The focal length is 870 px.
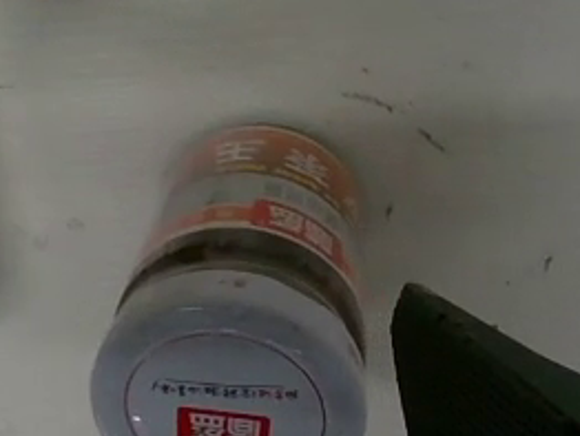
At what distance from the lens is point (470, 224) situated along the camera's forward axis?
0.893 ft

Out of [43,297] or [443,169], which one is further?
[43,297]

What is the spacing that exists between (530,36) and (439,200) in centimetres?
5.4

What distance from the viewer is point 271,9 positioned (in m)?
0.242

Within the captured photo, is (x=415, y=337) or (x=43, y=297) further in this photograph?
(x=43, y=297)

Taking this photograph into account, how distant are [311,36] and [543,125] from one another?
70 mm

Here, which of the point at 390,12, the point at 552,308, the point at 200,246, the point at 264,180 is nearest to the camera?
the point at 200,246

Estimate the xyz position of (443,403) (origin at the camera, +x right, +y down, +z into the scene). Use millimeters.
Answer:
(21, 26, 128)

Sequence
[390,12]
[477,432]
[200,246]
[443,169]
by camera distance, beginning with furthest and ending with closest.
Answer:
[443,169] → [390,12] → [200,246] → [477,432]

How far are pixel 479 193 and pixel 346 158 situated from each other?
1.60 inches

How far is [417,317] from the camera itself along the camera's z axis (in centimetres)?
14.0

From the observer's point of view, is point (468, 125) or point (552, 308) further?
point (552, 308)

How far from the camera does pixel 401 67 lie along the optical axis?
0.249 m

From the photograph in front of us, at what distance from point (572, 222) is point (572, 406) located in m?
0.181

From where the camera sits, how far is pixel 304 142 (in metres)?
0.248

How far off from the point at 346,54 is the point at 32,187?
109 mm

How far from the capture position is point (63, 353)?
30.7 cm

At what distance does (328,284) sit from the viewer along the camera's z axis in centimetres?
19.4

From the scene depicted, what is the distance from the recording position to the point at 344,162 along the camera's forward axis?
26.3cm

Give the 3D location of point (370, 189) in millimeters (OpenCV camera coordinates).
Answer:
(24, -9, 268)

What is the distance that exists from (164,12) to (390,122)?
0.238 ft

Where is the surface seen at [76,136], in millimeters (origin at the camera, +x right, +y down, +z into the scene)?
(-67, -26, 264)

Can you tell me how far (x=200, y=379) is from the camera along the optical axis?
18.5 centimetres
